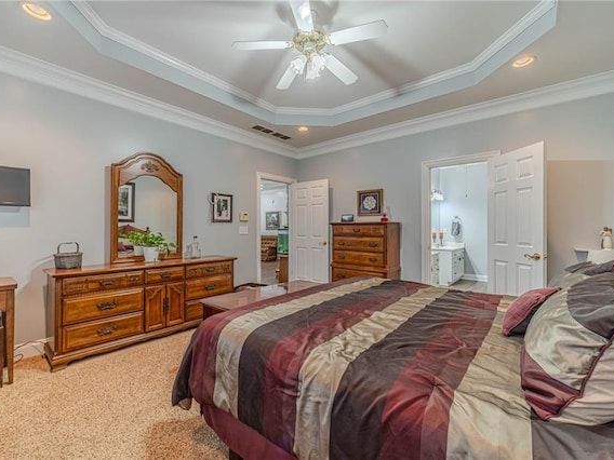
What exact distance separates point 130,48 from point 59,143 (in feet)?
3.79

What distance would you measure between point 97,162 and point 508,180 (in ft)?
14.6

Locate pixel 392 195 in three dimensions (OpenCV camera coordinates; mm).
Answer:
(1272, -505, 4398)

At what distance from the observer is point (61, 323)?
2436 millimetres

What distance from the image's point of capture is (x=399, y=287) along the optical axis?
235cm

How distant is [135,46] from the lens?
2706 mm

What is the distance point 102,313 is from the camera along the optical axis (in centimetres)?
266

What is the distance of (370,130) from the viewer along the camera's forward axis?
4.49 m

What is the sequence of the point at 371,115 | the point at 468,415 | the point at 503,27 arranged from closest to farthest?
the point at 468,415 < the point at 503,27 < the point at 371,115

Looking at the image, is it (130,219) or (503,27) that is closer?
(503,27)

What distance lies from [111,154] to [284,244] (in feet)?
16.3

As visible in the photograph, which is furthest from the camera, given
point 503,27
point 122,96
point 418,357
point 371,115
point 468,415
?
point 371,115

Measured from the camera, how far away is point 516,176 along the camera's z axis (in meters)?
3.16

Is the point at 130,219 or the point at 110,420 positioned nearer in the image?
the point at 110,420

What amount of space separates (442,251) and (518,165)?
2960mm

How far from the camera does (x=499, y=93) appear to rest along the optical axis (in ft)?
10.9

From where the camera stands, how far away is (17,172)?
2493mm

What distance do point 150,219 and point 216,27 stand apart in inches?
86.1

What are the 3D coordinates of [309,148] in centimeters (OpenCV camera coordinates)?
(4, -148, 533)

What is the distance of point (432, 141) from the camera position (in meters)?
4.03

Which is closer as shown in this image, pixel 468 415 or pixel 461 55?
pixel 468 415

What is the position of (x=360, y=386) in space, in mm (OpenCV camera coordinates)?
(181, 534, 1007)

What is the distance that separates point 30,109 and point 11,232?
1.14 meters
